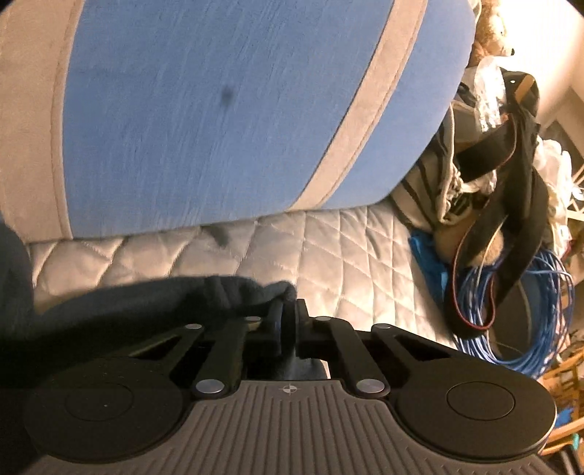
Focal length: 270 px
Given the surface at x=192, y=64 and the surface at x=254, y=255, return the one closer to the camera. surface at x=192, y=64
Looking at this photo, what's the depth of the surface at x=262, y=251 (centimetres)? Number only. 21.1
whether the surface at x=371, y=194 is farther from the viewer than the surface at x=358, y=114 yes
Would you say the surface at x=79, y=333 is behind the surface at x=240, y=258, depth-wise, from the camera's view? no
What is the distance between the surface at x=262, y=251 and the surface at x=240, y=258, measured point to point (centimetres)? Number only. 2.0
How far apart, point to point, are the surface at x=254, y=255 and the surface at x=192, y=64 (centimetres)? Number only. 14.1
